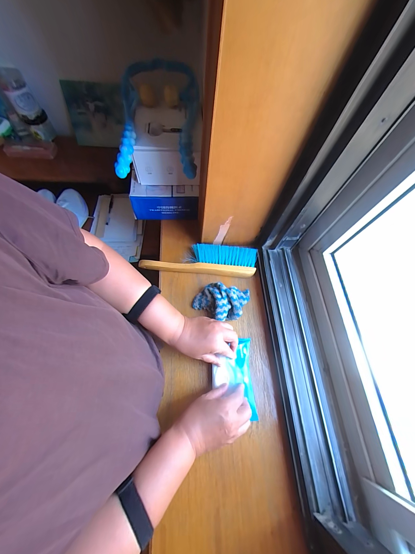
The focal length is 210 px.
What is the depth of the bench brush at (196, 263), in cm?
56.4
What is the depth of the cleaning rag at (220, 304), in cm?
51.0
